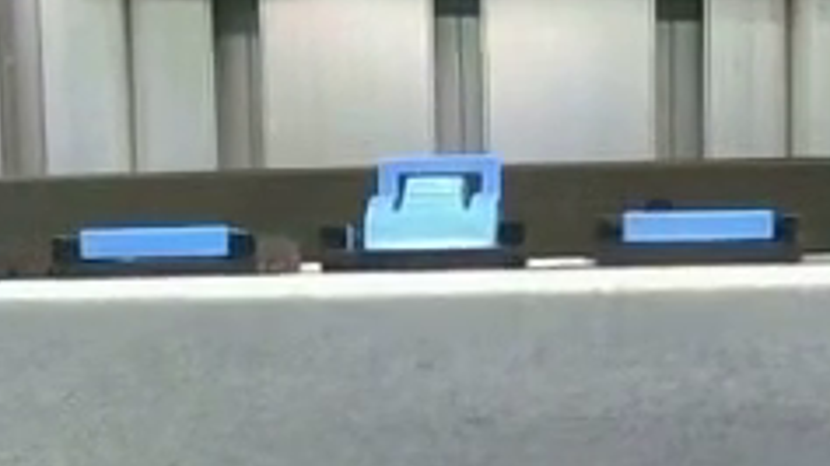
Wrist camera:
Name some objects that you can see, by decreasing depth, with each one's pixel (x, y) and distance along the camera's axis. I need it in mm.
1. blue plastic clip: [418, 204]; 117 mm
2. blue plastic clip: [709, 225]; 104 mm
3. blue plastic clip: [124, 243]; 104 mm

